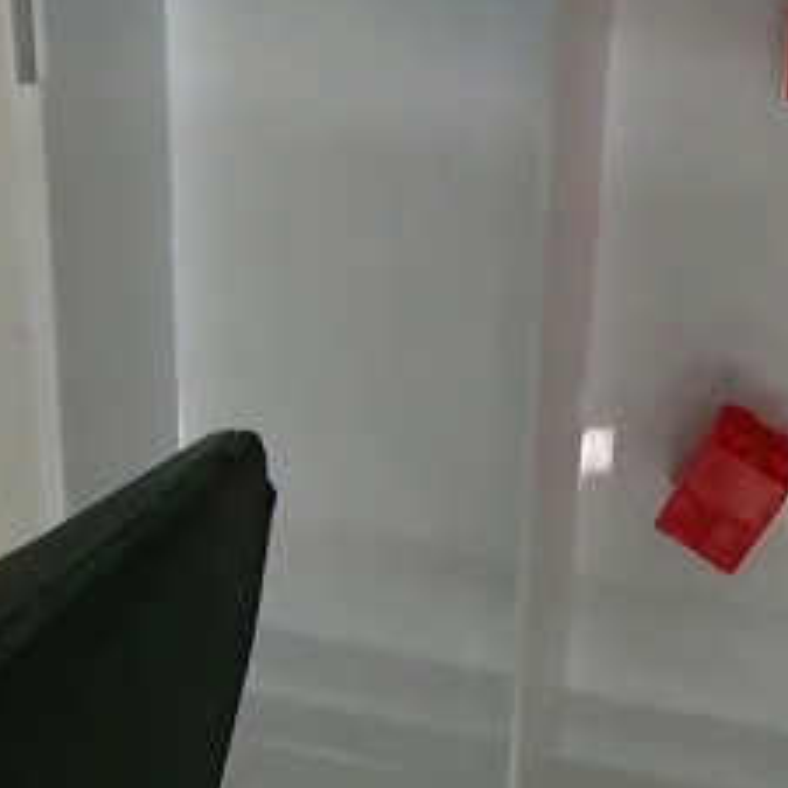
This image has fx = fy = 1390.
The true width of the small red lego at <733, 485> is 1.7 cm.
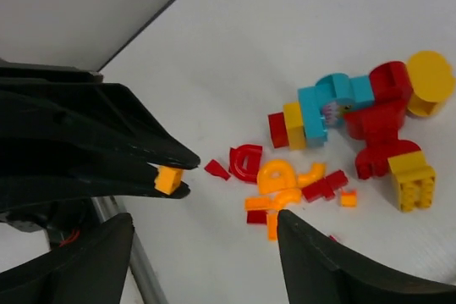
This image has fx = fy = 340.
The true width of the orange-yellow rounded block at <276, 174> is 4.6 cm.
